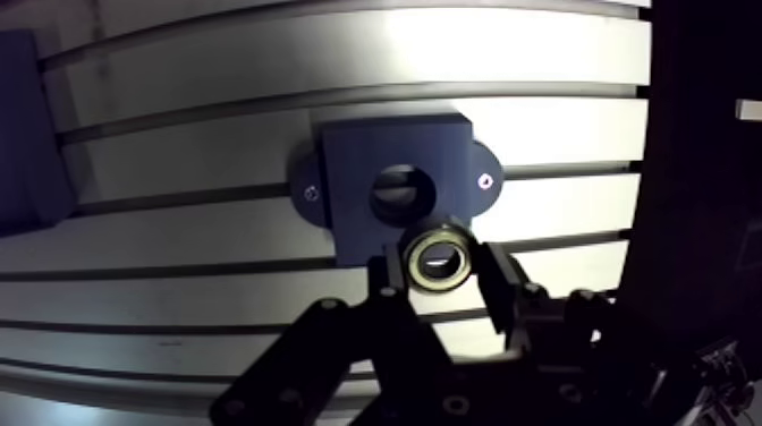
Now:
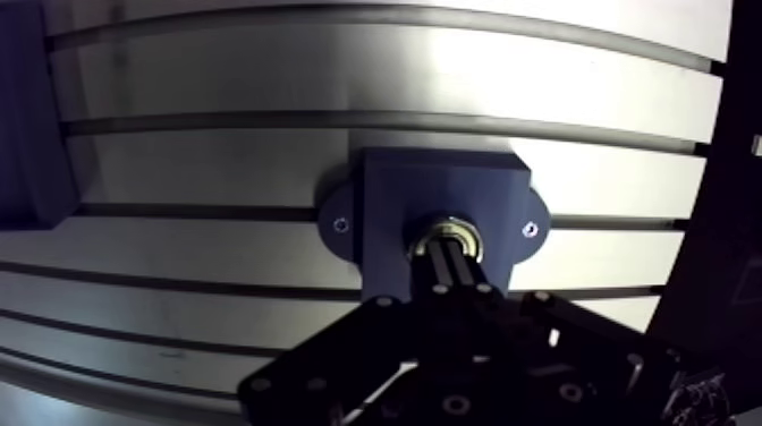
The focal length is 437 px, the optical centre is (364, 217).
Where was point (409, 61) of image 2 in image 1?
[353, 42]
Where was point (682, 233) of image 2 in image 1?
[638, 175]
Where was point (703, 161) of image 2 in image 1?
[645, 103]
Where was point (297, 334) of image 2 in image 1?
[287, 308]
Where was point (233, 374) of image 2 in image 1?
[232, 357]
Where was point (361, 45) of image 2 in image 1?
[309, 34]
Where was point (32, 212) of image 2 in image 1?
[34, 217]
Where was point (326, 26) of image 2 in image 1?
[280, 21]
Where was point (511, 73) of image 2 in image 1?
[445, 41]
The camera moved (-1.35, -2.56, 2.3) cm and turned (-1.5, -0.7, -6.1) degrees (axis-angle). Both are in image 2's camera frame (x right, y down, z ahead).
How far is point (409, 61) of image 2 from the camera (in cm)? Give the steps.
Match in image 1: (353, 42)
Lens distortion: too large to triangulate
Depth by eye ≈ 18.6 cm
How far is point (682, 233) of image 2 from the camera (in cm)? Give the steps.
Match in image 1: (638, 175)
Lens distortion: too large to triangulate
Depth by eye ≈ 22.3 cm
